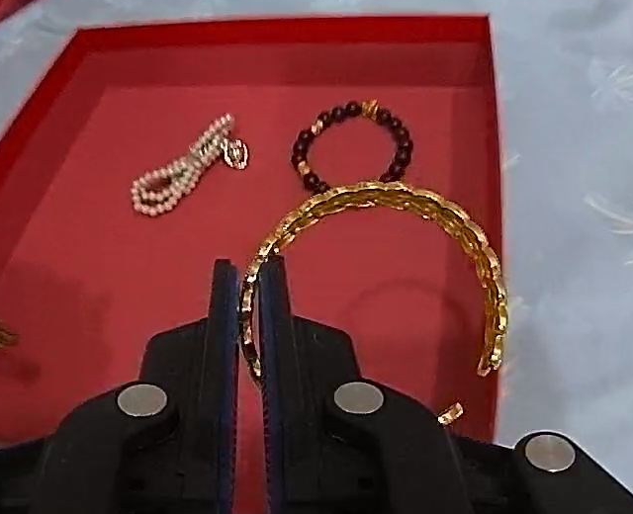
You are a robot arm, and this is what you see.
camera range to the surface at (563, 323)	239 mm
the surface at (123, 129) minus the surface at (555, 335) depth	104 mm
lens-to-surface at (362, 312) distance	255 mm
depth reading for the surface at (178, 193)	300 mm
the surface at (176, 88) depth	355 mm
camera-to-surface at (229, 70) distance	340 mm
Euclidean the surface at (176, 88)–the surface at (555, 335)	256 mm
